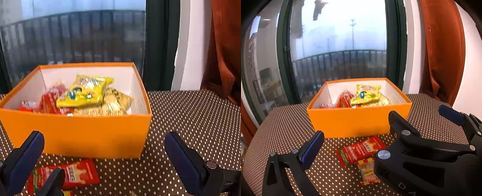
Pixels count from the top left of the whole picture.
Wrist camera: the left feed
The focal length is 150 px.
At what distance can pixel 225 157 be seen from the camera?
0.903 ft

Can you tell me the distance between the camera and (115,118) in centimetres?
22.7

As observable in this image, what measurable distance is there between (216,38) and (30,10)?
72.9 cm

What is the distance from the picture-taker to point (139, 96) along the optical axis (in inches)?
13.34

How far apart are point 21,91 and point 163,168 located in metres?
0.368

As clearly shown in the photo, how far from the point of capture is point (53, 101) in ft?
0.941

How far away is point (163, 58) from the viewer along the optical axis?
62.6 cm

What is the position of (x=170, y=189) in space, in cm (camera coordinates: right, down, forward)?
(9.7, 16.9, 23.0)

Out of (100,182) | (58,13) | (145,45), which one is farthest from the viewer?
(145,45)

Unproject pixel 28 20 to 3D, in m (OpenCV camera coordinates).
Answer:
(-0.400, -0.344, 0.510)

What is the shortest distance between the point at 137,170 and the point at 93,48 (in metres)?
0.523

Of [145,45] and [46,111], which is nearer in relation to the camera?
[46,111]

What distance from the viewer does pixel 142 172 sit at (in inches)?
10.43

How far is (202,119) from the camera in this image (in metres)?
0.395

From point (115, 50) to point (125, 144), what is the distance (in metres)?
0.473

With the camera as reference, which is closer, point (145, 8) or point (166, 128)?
point (166, 128)

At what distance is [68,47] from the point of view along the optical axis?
0.606 m
